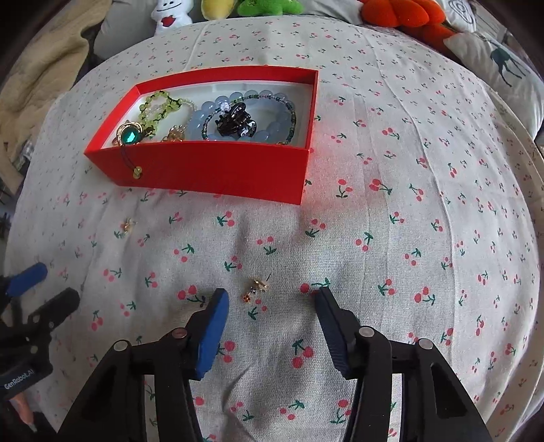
> How far into the scene is the red box seen at column 217, row 169, counting from the camera? Measure in cm.
11.8 cm.
> how far away is the black hair clip seen at column 235, row 121 from the camera in this shot
Measure in cm.
The camera is 11.5 cm from the black hair clip seen at column 235, row 121.
> I want to know how far the spot at pixel column 113, row 336 is from the camera. Measure in cm.
That's 10.9 cm.
> Identify the one closer to the camera: the spot at pixel column 141, row 184 or the spot at pixel column 423, row 325.
The spot at pixel column 423, row 325 is closest.
